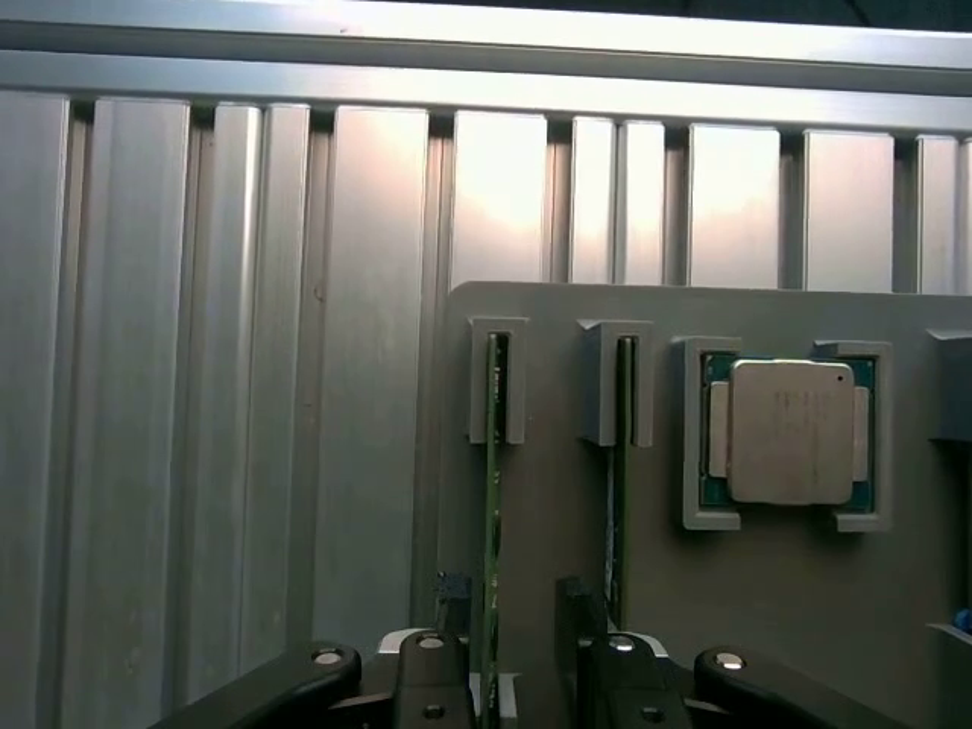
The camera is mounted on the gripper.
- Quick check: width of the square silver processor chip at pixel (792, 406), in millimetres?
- Approx. 38 millimetres.
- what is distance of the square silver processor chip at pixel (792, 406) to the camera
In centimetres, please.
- Approx. 17.7 centimetres.
